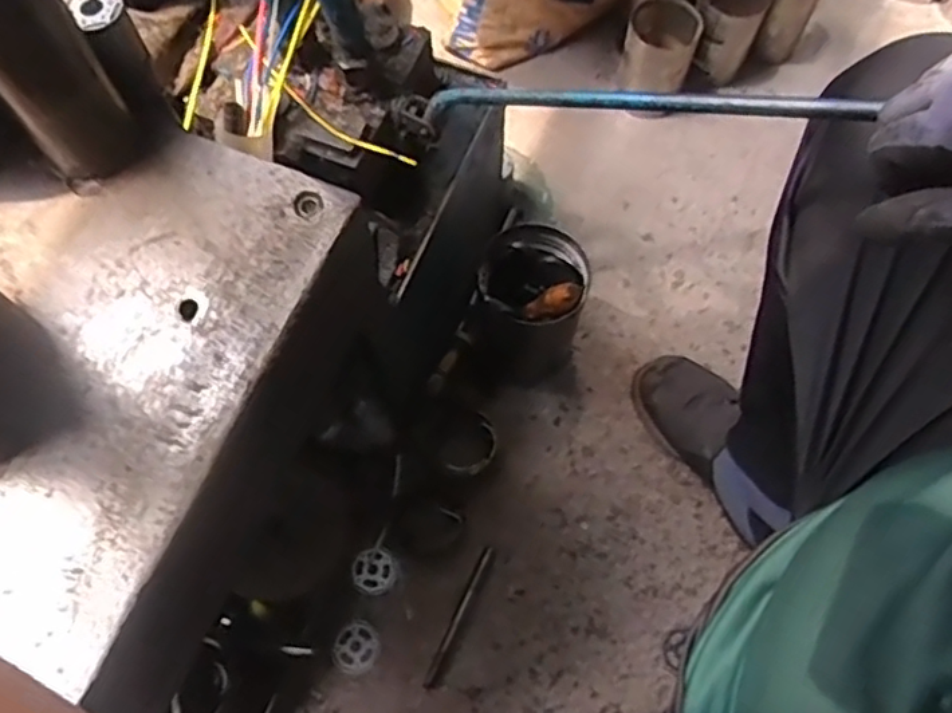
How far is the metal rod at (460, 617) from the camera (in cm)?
82.2
